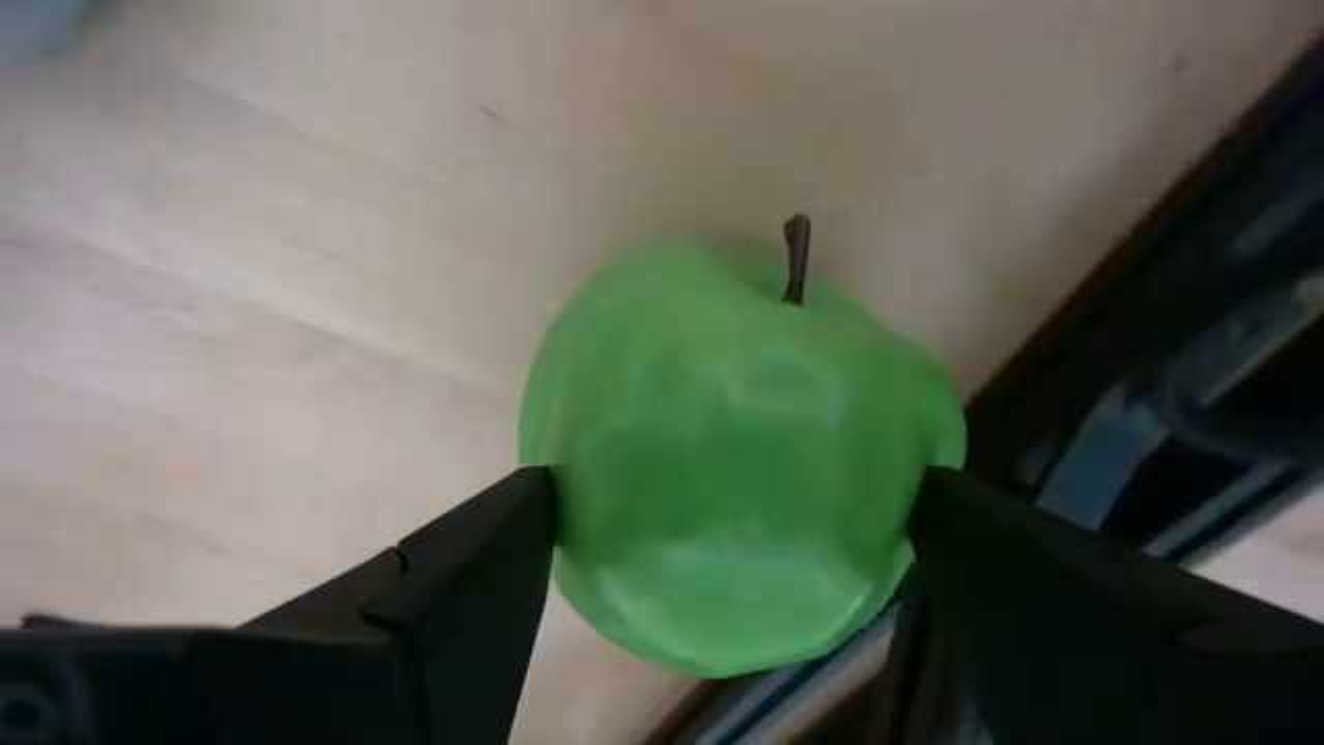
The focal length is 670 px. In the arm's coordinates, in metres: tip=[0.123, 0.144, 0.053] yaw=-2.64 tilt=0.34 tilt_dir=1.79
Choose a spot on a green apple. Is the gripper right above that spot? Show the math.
Green apple: pixel (737, 487)
Going straight down, the gripper lands at: (730, 488)
Offset right in the image ~ 0.001 m
Offset up in the image ~ 0.016 m
Image right, in the arm's axes = (cos(yaw), sin(yaw)) = (cos(-2.64), sin(-2.64)) = (-0.877, -0.481)
Image up, in the arm's axes = (-sin(yaw), cos(yaw)) = (0.481, -0.877)
Move = offset right * image right + offset up * image up = 0.001 * (-0.877, -0.481) + 0.016 * (0.481, -0.877) = (0.007, -0.015) m
New position = tip + move = (0.123, 0.144) + (0.007, -0.015) = (0.130, 0.129) m
Length of the move = sqrt(0.007**2 + (-0.015)**2) = 0.017 m
Lined up (within 0.02 m)? 0.017 < 0.02, so yes
